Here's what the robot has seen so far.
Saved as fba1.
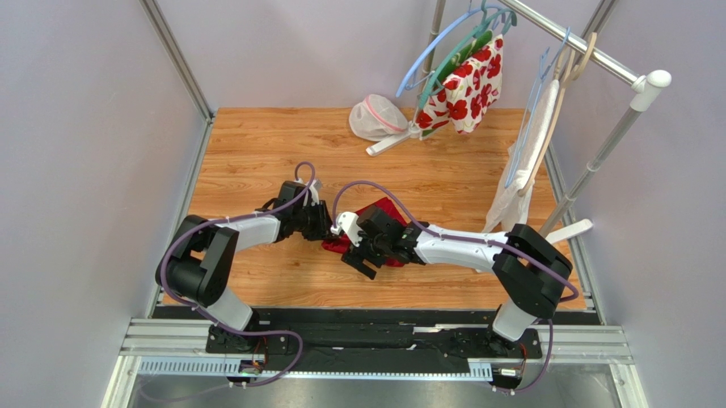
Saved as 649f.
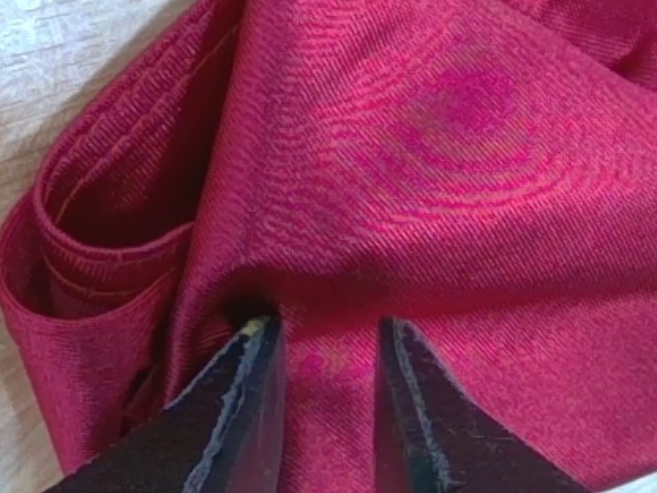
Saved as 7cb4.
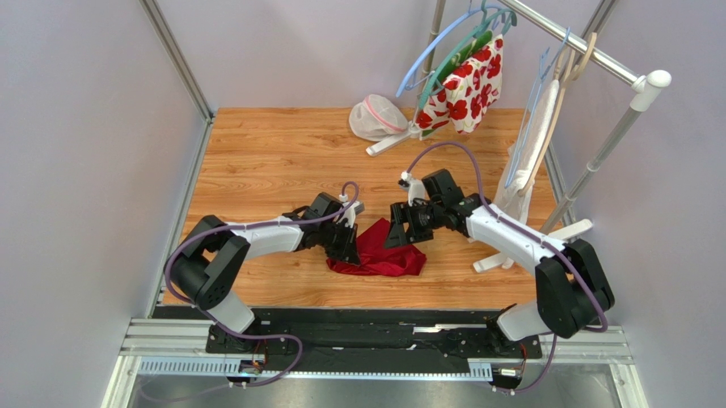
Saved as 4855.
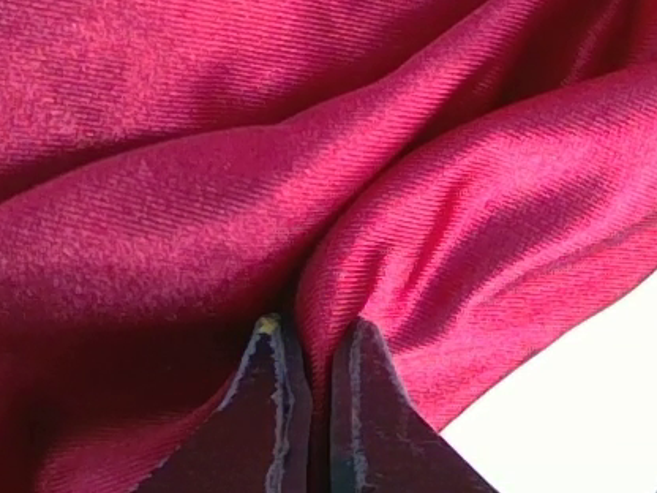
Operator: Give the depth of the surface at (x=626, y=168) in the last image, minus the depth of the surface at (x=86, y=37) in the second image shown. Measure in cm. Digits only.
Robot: 2.5
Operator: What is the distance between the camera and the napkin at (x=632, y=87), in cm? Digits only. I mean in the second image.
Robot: 17.5
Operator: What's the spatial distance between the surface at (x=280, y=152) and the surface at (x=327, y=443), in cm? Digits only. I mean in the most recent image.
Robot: 4.8
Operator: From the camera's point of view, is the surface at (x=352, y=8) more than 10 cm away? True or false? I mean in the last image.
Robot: true
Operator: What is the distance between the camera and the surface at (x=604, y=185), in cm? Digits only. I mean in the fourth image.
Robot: 14.9
